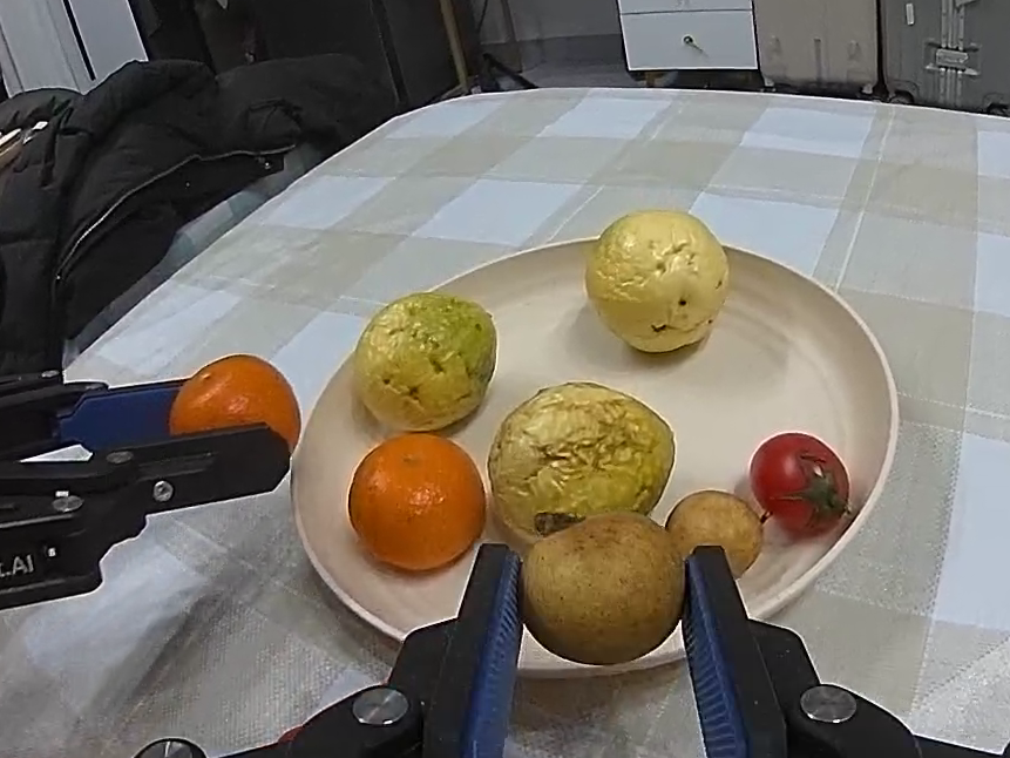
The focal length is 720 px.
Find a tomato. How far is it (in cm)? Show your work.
Position in the image: (797, 484)
Endpoints: (767, 516), (832, 451)
Size in pixels = sqrt((832 - 767)^2 + (516 - 451)^2) = 92 px
Actual size ≈ 2.7 cm
Distance = focal length * actual size / size in pixels = 720 * 2.7 / 92 = 21.1 cm
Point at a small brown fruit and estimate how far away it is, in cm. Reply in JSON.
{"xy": [603, 586], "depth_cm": 11.7}
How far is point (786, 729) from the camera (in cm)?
7.2
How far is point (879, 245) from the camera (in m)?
0.338
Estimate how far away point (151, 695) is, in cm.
19.7
